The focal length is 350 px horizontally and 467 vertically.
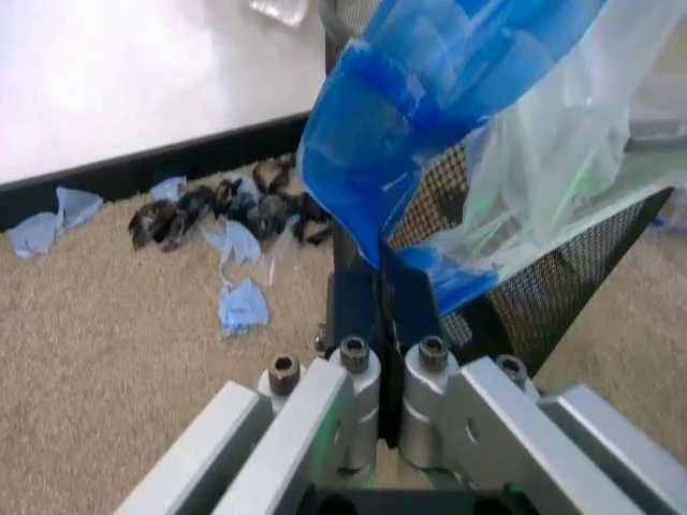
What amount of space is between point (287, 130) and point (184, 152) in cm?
15.8

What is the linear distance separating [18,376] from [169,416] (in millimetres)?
167

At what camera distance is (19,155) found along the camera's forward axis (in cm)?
43.3

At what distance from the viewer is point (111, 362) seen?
37.1 centimetres

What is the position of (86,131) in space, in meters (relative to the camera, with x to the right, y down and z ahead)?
(-0.334, -0.125, 0.450)

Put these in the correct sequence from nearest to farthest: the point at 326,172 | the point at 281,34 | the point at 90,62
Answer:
the point at 326,172, the point at 90,62, the point at 281,34

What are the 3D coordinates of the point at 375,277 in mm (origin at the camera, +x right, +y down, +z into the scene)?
(11, 4, 115)

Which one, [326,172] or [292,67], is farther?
[292,67]

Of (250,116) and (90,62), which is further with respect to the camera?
(250,116)

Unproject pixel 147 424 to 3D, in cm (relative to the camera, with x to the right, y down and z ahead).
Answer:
(-19.0, 12.0, 33.8)

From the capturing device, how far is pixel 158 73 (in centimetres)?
45.2

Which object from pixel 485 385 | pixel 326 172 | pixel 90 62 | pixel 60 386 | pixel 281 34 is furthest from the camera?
pixel 281 34

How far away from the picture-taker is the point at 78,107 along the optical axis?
0.433 m

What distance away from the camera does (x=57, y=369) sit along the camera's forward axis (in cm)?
36.5

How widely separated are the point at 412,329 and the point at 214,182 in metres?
0.501

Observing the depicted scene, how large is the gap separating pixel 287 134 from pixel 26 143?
0.335 meters

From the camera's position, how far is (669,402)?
1.227 feet

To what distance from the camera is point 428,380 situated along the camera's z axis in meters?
0.082

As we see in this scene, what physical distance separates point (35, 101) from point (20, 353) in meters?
0.222

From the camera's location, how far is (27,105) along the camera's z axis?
0.411 meters

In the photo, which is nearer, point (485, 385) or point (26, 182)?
point (485, 385)

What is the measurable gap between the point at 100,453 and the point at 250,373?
0.471 ft

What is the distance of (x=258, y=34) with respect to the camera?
48.0cm
